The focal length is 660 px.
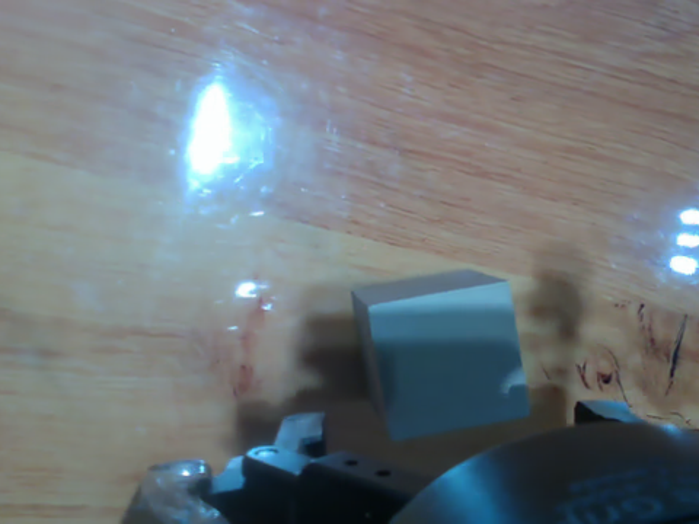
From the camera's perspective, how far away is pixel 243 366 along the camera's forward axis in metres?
0.324

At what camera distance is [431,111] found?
327 mm

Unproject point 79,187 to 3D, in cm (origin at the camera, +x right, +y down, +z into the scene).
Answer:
(-12.8, -3.5, 31.0)

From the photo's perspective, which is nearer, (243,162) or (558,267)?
(243,162)

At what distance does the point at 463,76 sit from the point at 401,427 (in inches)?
6.80

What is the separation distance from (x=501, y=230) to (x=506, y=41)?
3.67 inches

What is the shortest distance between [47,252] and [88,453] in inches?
3.90

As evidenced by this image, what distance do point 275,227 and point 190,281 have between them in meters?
0.049

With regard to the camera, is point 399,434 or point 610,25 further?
point 610,25

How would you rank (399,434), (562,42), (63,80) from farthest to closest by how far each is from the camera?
1. (562,42)
2. (63,80)
3. (399,434)

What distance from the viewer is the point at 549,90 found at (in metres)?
0.333

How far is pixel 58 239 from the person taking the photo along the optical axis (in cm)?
31.0

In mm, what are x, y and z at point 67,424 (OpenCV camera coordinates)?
(-136, 78, 315)

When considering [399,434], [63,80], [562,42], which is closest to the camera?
[399,434]

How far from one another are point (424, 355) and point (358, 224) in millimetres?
84

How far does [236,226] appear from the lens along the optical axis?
0.319m

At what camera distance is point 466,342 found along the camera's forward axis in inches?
10.73

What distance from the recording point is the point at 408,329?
270 mm

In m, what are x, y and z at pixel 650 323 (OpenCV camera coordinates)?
(0.155, 0.032, 0.347)

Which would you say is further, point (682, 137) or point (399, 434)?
point (682, 137)

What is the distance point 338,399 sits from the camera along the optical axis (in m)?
0.330

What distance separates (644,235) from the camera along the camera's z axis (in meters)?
0.344

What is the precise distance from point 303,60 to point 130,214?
0.111m
